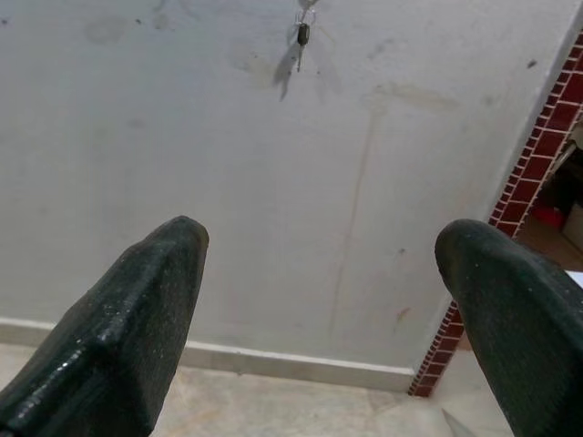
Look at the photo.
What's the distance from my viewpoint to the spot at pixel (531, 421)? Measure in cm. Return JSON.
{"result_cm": 6.6}
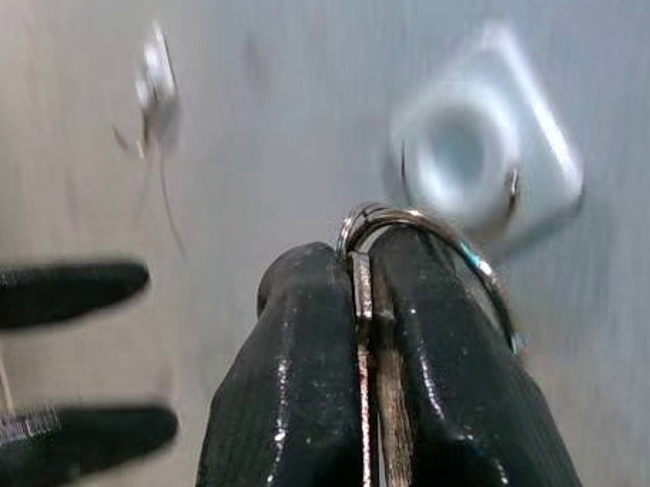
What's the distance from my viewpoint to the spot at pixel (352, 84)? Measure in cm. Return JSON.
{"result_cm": 15.8}
